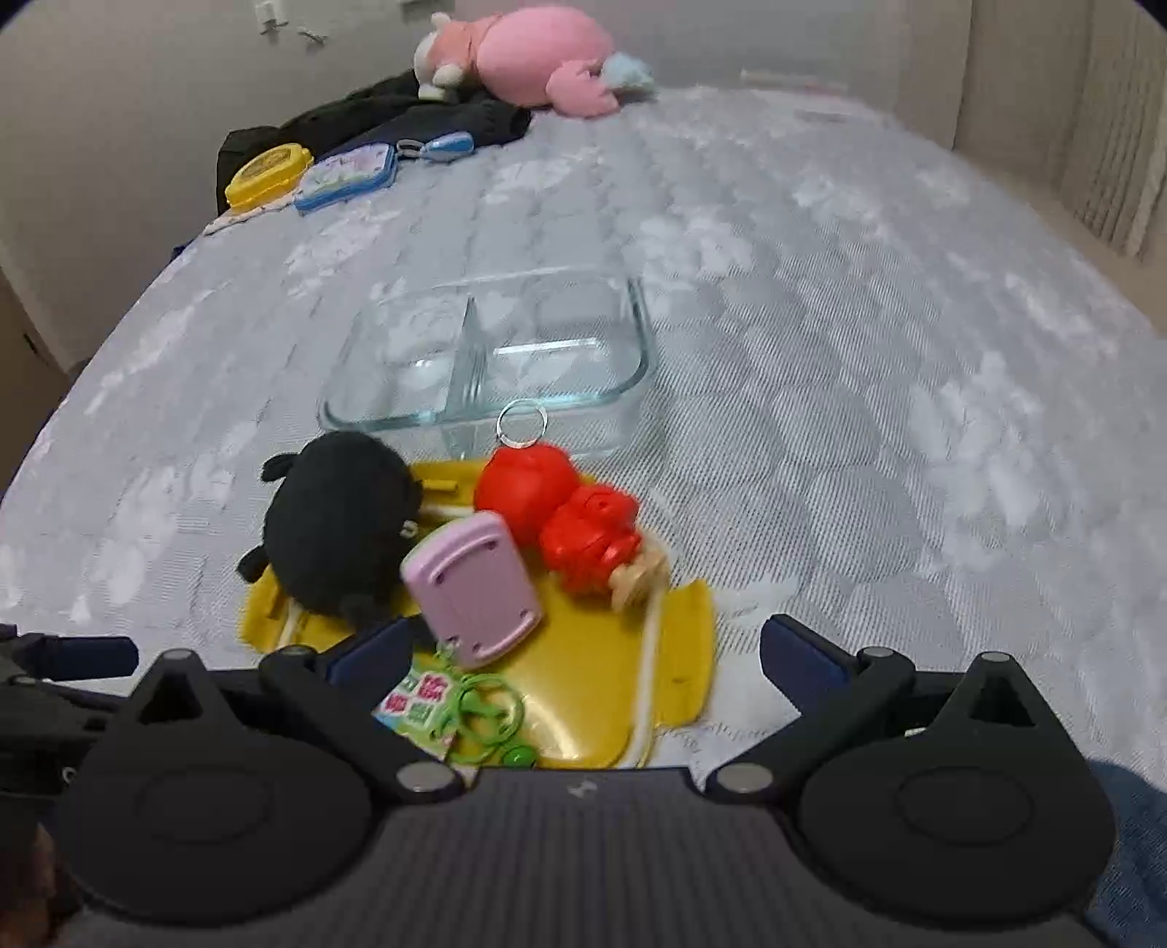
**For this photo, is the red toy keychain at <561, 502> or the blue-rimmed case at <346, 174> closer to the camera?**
the red toy keychain

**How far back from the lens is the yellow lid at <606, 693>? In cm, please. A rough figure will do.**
22 cm

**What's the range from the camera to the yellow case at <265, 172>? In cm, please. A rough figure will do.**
66 cm

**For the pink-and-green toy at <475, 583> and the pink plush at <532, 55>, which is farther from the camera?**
the pink plush

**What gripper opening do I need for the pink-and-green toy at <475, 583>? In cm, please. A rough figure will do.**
5 cm

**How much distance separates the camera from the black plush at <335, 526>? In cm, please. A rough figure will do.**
22 cm

